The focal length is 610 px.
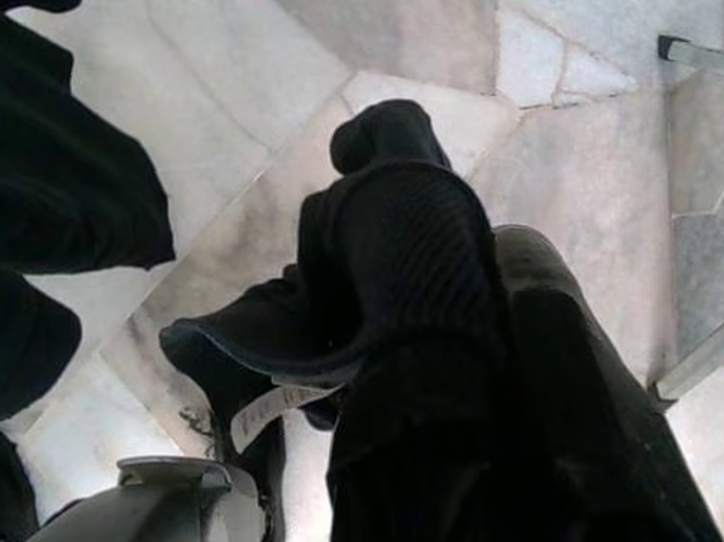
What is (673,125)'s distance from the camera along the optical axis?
2.226 ft

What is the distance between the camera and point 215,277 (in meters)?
0.638

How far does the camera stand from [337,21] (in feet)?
2.205

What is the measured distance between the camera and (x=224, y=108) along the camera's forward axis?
0.661 meters

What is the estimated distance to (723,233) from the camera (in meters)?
0.668

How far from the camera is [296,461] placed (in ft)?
2.042

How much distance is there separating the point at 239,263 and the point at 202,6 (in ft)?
0.937

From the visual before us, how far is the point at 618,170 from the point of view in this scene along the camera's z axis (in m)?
0.672

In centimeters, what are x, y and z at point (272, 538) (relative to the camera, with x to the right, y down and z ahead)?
(-9.0, 27.2, 61.1)

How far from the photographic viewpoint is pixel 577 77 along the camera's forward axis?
0.678 metres

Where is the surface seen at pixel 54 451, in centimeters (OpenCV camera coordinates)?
(-30.7, 18.1, 61.0)

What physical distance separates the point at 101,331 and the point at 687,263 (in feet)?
2.084

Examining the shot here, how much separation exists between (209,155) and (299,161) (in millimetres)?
96

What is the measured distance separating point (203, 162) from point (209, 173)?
0.013 meters

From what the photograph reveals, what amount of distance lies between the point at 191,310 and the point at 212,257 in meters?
0.059

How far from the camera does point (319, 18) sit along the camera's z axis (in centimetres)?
67.2

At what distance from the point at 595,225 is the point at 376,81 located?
291mm

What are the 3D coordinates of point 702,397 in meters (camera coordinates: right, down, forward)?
(0.376, 0.139, 0.648)
